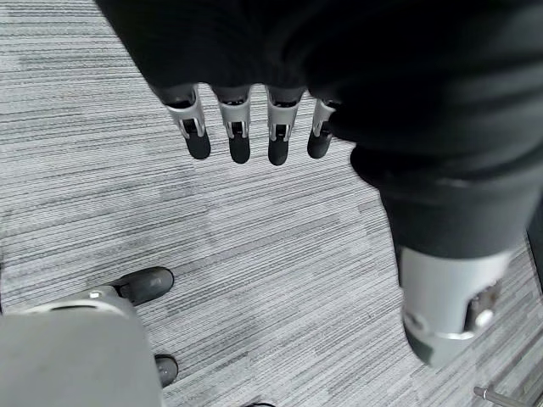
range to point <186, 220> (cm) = 62
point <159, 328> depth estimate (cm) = 57
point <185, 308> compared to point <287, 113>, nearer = point <287, 113>
